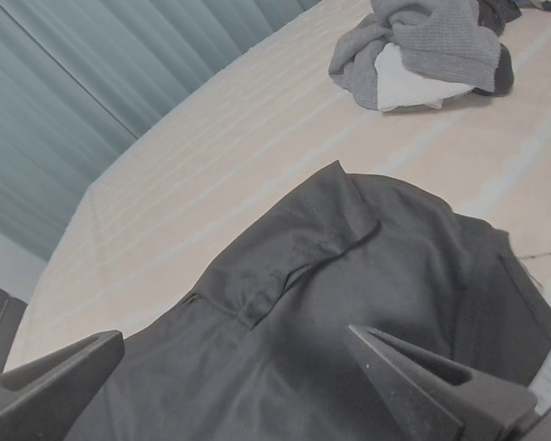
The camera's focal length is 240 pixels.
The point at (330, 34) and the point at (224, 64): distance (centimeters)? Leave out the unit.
87.6
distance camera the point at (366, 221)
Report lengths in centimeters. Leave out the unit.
15.5
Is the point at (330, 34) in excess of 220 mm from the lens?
yes
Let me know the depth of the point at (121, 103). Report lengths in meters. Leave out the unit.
1.083
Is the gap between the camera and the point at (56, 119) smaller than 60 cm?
no
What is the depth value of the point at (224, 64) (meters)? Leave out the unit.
1.132
